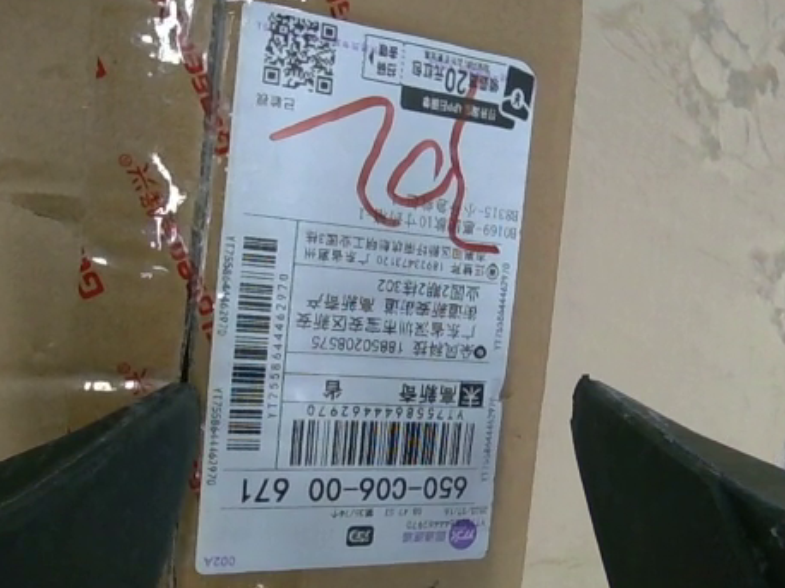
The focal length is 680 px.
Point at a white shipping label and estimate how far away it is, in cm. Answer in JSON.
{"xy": [379, 150], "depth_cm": 15.8}
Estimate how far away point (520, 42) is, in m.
0.17
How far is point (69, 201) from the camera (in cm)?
13.3
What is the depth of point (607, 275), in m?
0.42
